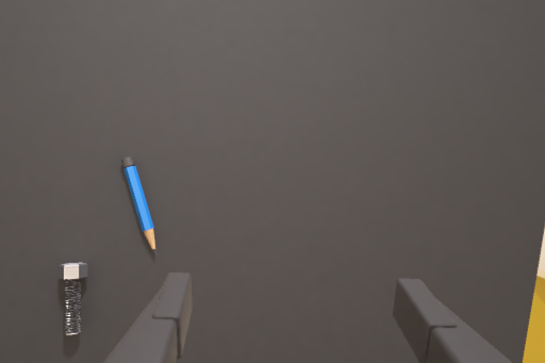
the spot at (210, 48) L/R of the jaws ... left
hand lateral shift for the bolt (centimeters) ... left: 15
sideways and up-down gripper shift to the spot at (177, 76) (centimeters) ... left: 8 and up: 6
